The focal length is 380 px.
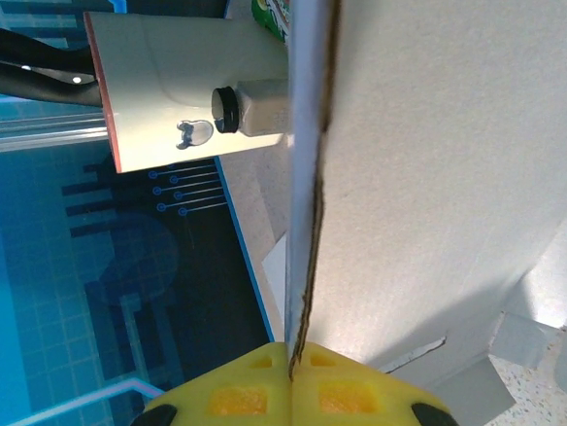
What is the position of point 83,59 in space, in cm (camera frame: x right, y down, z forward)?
(-20.8, -15.8, 39.5)

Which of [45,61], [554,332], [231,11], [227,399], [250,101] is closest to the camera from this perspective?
[227,399]

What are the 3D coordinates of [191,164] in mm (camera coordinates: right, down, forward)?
(-199, -104, 831)

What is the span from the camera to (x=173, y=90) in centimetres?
36.6

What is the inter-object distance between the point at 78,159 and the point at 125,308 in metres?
0.31

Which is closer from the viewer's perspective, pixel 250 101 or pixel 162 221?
pixel 250 101

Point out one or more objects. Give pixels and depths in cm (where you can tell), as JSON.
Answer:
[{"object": "block", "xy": [179, 82], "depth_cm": 36.8}, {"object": "box", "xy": [441, 179]}]

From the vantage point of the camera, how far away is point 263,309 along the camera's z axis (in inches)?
29.35

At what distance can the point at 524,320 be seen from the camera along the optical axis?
213 mm

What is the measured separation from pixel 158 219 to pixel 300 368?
738 mm

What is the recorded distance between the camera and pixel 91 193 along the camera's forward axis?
2.431 feet

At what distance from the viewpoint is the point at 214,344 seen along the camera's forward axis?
72.3cm

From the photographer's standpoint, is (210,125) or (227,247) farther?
(227,247)

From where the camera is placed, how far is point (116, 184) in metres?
0.76

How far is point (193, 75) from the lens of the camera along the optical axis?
0.38 metres

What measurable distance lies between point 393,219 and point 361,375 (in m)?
0.04

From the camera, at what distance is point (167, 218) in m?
0.77

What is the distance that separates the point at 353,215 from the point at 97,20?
389 mm
